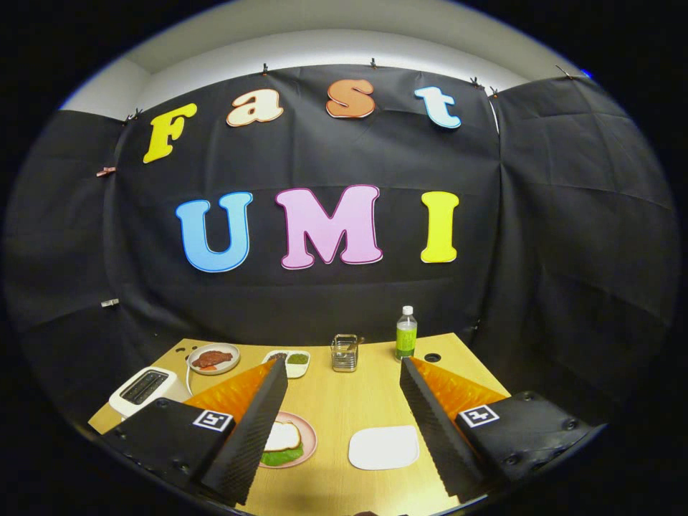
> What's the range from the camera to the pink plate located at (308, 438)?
349 mm
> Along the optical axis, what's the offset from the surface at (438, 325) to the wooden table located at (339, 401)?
-419 mm
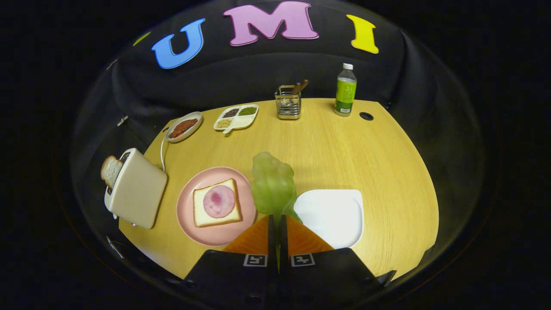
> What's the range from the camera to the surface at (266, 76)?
514 mm
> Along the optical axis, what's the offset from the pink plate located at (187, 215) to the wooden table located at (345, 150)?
85 mm
